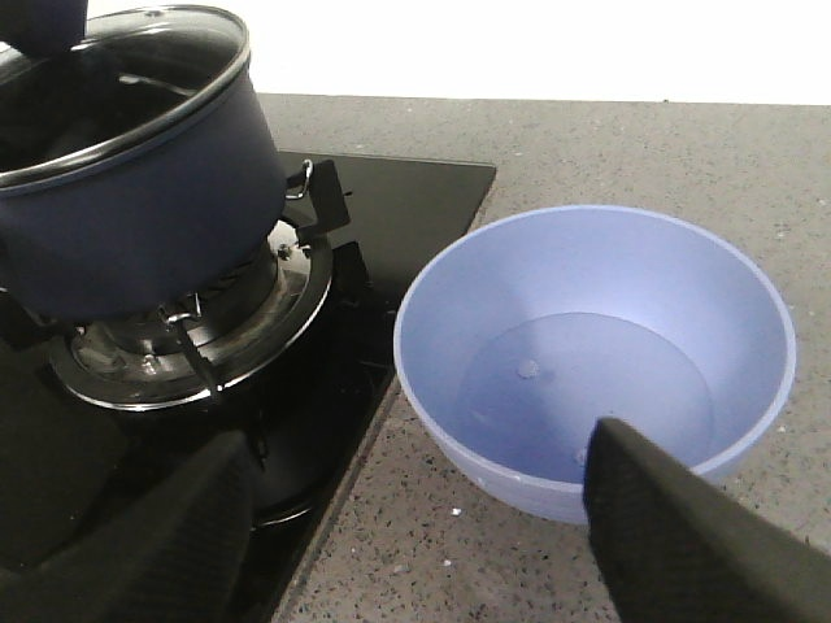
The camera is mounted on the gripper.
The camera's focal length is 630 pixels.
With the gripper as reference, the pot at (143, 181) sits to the left.
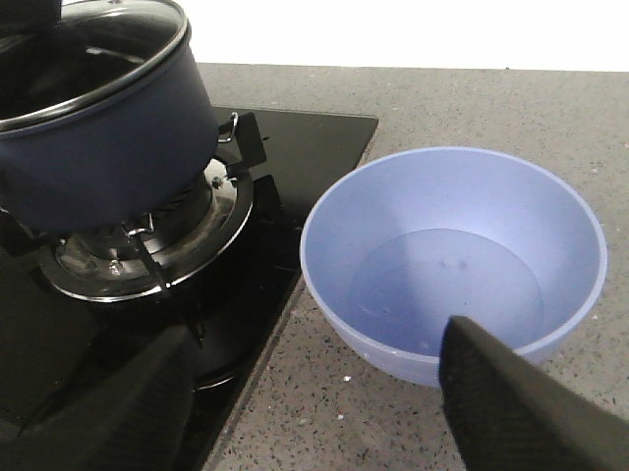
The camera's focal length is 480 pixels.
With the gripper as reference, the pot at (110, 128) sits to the left.
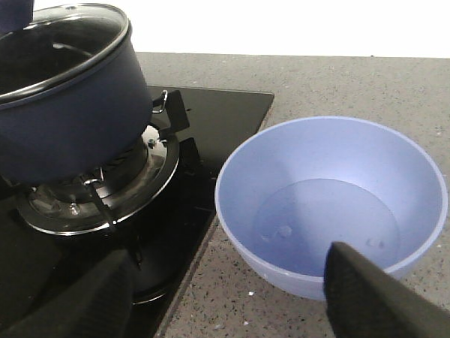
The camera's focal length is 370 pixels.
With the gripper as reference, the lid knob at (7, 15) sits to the left.
